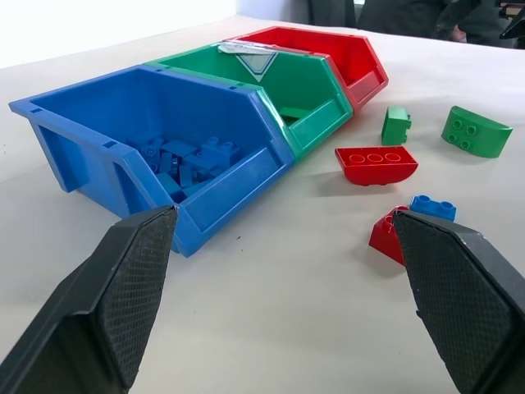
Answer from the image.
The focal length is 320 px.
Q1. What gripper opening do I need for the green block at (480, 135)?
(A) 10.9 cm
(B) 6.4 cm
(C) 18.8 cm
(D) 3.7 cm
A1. D

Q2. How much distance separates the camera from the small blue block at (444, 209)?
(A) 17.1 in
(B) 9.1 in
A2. B

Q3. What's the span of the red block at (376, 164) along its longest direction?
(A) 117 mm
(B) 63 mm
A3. B

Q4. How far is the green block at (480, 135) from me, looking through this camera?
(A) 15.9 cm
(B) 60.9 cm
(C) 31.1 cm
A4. C

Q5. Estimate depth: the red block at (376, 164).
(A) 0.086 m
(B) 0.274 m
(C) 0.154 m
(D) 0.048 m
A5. B

